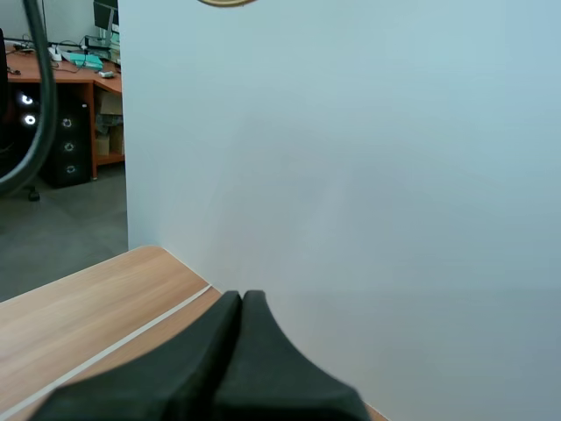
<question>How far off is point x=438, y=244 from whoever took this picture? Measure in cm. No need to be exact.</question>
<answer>47 cm</answer>
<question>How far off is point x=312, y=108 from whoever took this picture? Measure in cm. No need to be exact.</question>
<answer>52 cm</answer>
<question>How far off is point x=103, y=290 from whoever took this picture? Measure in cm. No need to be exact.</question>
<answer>73 cm</answer>
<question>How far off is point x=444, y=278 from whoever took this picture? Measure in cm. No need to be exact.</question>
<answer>48 cm</answer>
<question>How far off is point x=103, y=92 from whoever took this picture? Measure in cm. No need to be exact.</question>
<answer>237 cm</answer>
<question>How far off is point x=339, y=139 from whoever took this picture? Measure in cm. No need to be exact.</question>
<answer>51 cm</answer>
